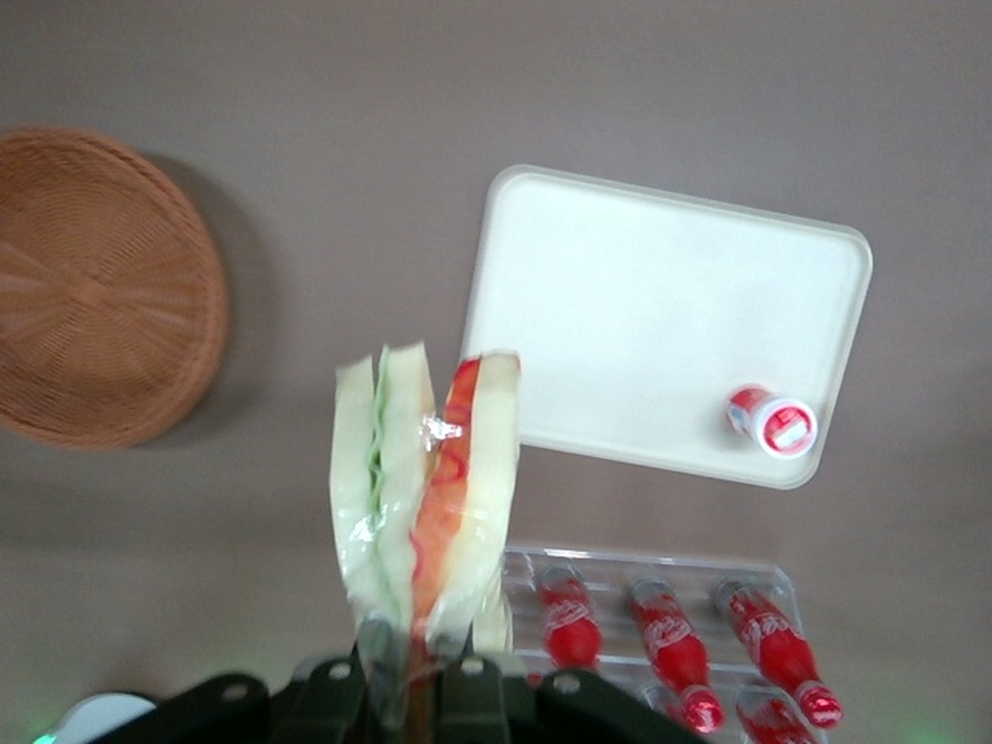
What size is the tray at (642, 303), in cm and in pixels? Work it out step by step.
Physical size ≈ 38.3 cm
Edge pixels: (471, 294), (844, 366)
Apparent size = √((844 − 471)² + (366 − 294)²) = 380 px
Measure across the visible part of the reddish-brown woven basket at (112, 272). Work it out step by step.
Physical size ≈ 27.8 cm
Edge pixels: (113, 141), (113, 447)
Apparent size = 447 − 141 = 306 px
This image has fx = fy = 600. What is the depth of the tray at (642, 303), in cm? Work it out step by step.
Distance from the camera = focal length × physical size / apparent size = 600 × 38.3 / 380 = 60.5 cm
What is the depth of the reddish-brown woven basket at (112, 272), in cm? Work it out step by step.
Distance from the camera = focal length × physical size / apparent size = 600 × 27.8 / 306 = 54.5 cm
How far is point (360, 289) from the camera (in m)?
0.598
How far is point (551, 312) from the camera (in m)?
0.597
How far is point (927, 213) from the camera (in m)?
0.581
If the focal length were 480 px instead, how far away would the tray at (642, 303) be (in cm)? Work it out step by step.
Distance from the camera = focal length × physical size / apparent size = 480 × 38.3 / 380 = 48.4 cm
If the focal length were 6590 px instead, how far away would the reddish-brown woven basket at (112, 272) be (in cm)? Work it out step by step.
Distance from the camera = focal length × physical size / apparent size = 6590 × 27.8 / 306 = 598.7 cm
